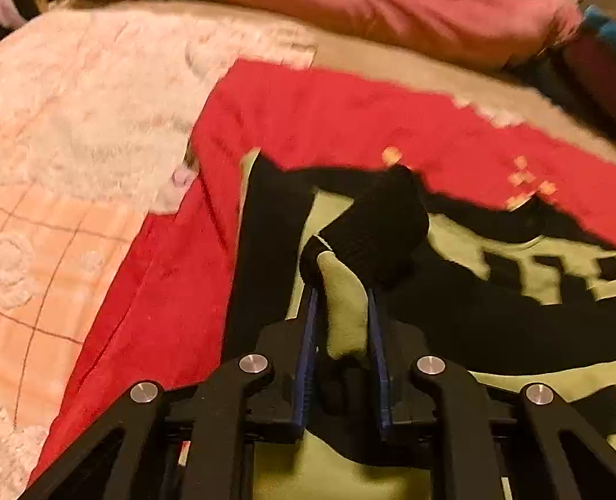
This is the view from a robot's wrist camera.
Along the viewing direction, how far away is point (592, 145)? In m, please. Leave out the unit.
0.516
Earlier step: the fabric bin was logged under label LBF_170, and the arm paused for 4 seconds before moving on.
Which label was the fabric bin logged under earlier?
The fabric bin was logged under label LBF_170.
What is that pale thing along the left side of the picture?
It is a cream and peach patterned fabric that looks like a quilt or blanket.
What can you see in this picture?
Gripper jaws, striped fabric, red cloth, pale patterned bedding, pinkish-red fabric
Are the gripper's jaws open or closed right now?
The jaws are partly closed, with a fold of fabric between them.
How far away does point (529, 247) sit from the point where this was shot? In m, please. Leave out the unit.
0.270
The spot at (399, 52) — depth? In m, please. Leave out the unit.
0.594
